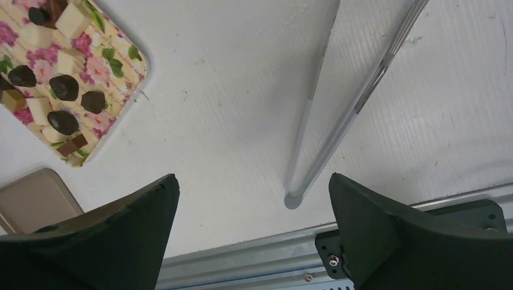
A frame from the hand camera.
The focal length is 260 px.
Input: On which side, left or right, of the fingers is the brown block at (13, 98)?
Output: Left
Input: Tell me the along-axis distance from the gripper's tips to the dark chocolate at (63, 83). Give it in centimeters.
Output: 18.1 centimeters
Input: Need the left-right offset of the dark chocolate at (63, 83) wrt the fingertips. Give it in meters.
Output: Left 0.236 meters
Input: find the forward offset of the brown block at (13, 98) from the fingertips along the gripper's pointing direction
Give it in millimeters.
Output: 188 millimeters
